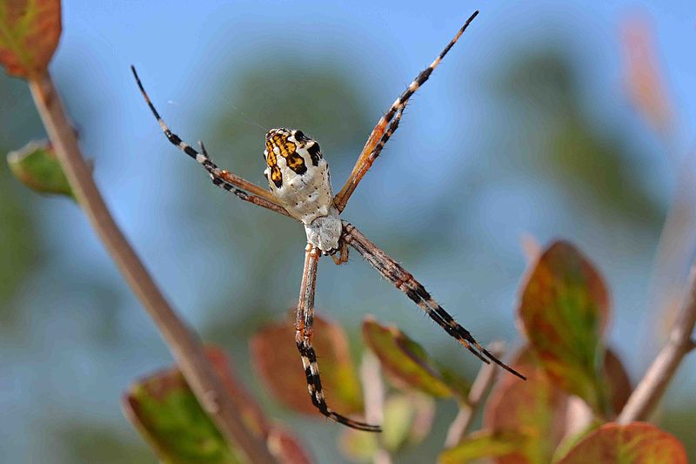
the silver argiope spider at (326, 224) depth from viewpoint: 12.4 centimeters
